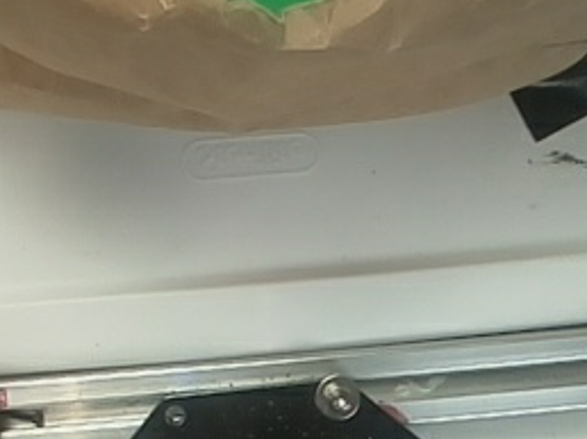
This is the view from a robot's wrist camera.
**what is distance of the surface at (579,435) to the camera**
312 millimeters.

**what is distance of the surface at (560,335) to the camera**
308 millimeters.

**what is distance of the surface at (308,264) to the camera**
293 millimeters.

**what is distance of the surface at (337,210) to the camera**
296 millimeters.

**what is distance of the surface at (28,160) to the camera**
285 millimeters.

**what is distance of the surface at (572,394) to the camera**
312 millimeters.

